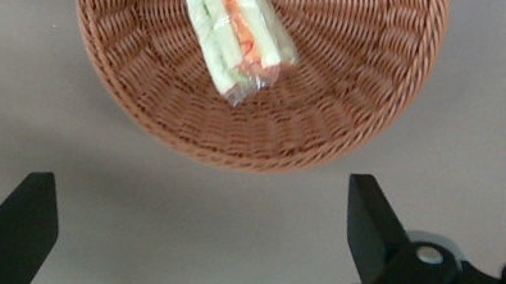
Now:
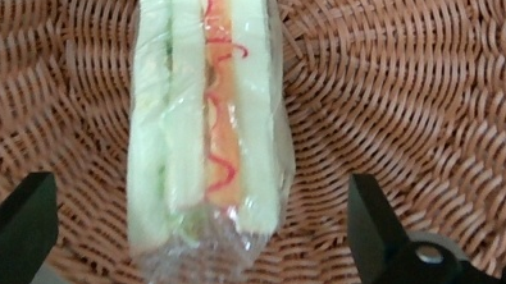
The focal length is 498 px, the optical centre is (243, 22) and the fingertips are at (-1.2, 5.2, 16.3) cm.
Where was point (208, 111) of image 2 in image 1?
[232, 23]
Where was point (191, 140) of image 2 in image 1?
[229, 37]
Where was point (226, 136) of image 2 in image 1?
[243, 30]
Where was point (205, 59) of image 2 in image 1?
[222, 3]
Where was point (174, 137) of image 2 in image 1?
[221, 39]
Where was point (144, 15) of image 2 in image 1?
out of view
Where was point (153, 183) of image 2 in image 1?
[219, 63]
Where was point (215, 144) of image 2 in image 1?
[240, 37]
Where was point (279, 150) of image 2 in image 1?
[277, 33]
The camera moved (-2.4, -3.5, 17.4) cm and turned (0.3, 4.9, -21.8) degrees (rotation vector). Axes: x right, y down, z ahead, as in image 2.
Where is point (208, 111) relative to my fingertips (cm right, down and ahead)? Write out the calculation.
Match in image 1: (232, 23)
Lens distortion: small
Corrected for the turn = (232, 23) rotated by (-0.3, -4.9, 21.8) degrees = (190, 13)
Shift in y = 13 - 111 = -98 px
Pixels from centre = 13 - 22 = -9 px
Depth = (focal length · move down - pixels from centre · move ahead) / shift = (498 · (-3.5) - (-9) · 17.4) / (-98) = (-1743 - (-156.6)) / (-98) = -1586.4 / (-98) = 16.2 cm
Right of the camera = (x - centre x) · depth / focal length = (208 - 243) · 16.2 / 498 = -1.1 cm
Down from the camera = (y - centre y) · depth / focal length = (111 - 22) · 16.2 / 498 = 2.9 cm
From the fingertips = (right, down, depth) - fingertips = (-1.1, 2.9, 16.2) - (-1.2, 5.2, 16.3) = (0.1, -2.3, -0.1) cm
Between the fingers? no
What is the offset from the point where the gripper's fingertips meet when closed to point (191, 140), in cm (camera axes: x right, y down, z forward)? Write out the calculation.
Match in image 1: (229, 37)
Lens distortion: small
Corrected for the turn = (229, 37) rotated by (-0.3, -4.9, 21.8) degrees = (182, 25)
Shift in y = 25 - 140 = -115 px
Pixels from centre = 25 - 22 = 3 px
Depth = (focal length · move down - pixels from centre · move ahead) / shift = (498 · (-3.5) - 3 · 17.4) / (-115) = (-1743 - 52.2) / (-115) = -1795.2 / (-115) = 15.6 cm
Right of the camera = (x - centre x) · depth / focal length = (191 - 243) · 15.6 / 498 = -1.6 cm
Down from the camera = (y - centre y) · depth / focal length = (140 - 22) · 15.6 / 498 = 3.7 cm
From the fingertips = (right, down, depth) - fingertips = (-1.6, 3.7, 15.6) - (-1.2, 5.2, 16.3) = (-0.4, -1.5, -0.7) cm
Between the fingers? maybe
